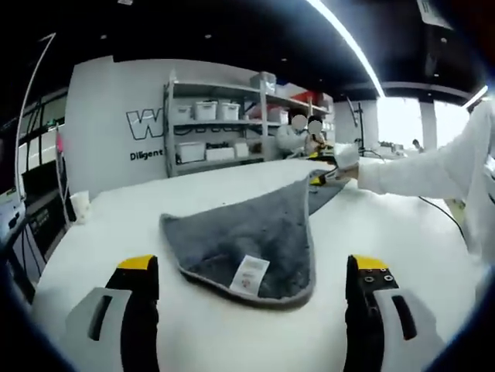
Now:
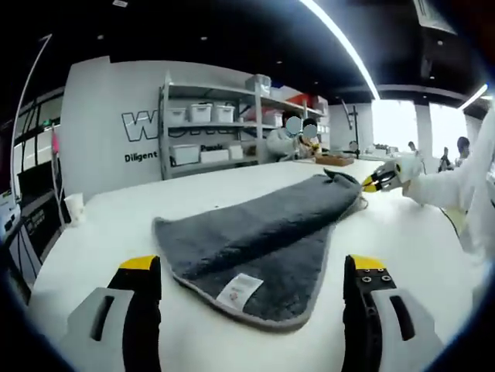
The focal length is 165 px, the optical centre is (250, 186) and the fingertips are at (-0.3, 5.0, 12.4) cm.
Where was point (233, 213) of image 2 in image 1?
[241, 209]
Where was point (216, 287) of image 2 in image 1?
[224, 279]
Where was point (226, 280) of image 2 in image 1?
[234, 269]
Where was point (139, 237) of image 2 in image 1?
[146, 234]
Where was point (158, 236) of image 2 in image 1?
[165, 232]
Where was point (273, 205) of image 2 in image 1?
[280, 201]
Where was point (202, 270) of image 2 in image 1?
[210, 263]
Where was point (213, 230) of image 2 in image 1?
[221, 225]
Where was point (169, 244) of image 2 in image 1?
[177, 239]
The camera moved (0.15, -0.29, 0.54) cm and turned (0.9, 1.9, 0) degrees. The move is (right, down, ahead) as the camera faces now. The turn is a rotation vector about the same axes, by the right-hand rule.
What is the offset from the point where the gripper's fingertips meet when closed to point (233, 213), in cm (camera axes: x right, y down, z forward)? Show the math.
In image 1: (241, 209)
Lens distortion: small
Without the rotation = (241, 209) rotated by (-0.9, -1.9, 0) degrees = (235, 212)
Disparity in x = 235 − 233 = 2 px, too small to triangulate
Depth ≈ 34.1 cm
Right of the camera ≈ -3.7 cm
Down from the camera ≈ 5.7 cm
From the fingertips = (right, down, depth) − fingertips = (-3.7, 5.7, 34.1) − (-0.3, 5.0, 12.4) = (-3.4, 0.7, 21.7) cm
Would closing now pinch that exact spot? no
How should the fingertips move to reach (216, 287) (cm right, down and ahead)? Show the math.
In image 1: (224, 279)
Lens distortion: too large to triangulate
Depth ≈ 15.6 cm
Right of the camera ≈ -3.9 cm
Down from the camera ≈ 11.4 cm
From the fingertips = (right, down, depth) − fingertips = (-3.9, 11.4, 15.6) − (-0.3, 5.0, 12.4) = (-3.6, 6.4, 3.2) cm
Would closing now pinch that exact spot? no
